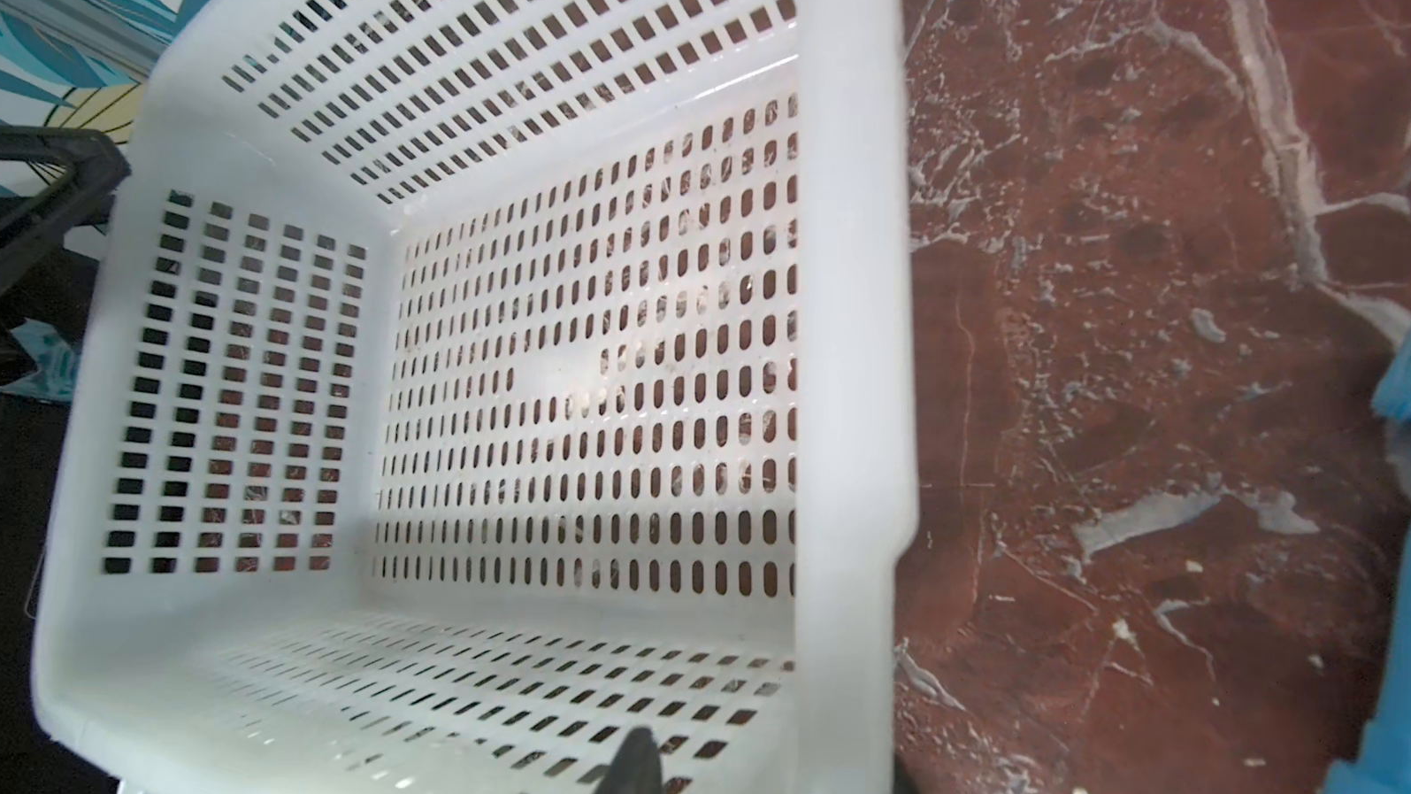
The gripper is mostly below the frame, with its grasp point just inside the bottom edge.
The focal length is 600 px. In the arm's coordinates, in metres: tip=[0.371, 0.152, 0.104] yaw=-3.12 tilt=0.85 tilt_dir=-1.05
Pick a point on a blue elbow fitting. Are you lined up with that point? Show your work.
Blue elbow fitting: at (1402, 792)
Where the gripper would land if it went straight down: (769, 779)
Offset right in the picture ≈ 0.095 m
Offset up in the picture ≈ -0.004 m
Picture right, in the arm's axes = (cos(yaw), sin(yaw)) = (cos(-3.12), sin(-3.12)) = (-1.000, -0.022)
Picture up, in the arm's axes = (-sin(yaw), cos(yaw)) = (0.022, -1.000)
Move = offset right × picture right + offset up × picture up = 0.095 × (-1.000, -0.022) + (-0.004) × (0.022, -1.000) = (-0.095, 0.002) m
New position = tip + move = (0.371, 0.152) + (-0.095, 0.002) = (0.276, 0.154) m
Length of the move = √((-0.095)² + 0.002²) = 0.095 m
Lined up (within 0.02 m)? 0.095 ≥ 0.02, so no
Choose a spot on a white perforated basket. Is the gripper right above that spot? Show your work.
White perforated basket: at (488, 494)
Where the gripper would land if it went straight down: (769, 779)
Offset right in the picture ≈ -0.183 m
Offset up in the picture ≈ 0.069 m
Picture right, in the arm's axes = (cos(yaw), sin(yaw)) = (cos(-3.12), sin(-3.12)) = (-1.000, -0.022)
Picture up, in the arm's axes = (-sin(yaw), cos(yaw)) = (0.022, -1.000)
Move = offset right × picture right + offset up × picture up = -0.183 × (-1.000, -0.022) + 0.069 × (0.022, -1.000) = (0.185, -0.065) m
New position = tip + move = (0.371, 0.152) + (0.185, -0.065) = (0.556, 0.087) m
Length of the move = √(0.185² + (-0.065)²) = 0.196 m
Lined up (within 0.02 m)? 0.196 ≥ 0.02, so no
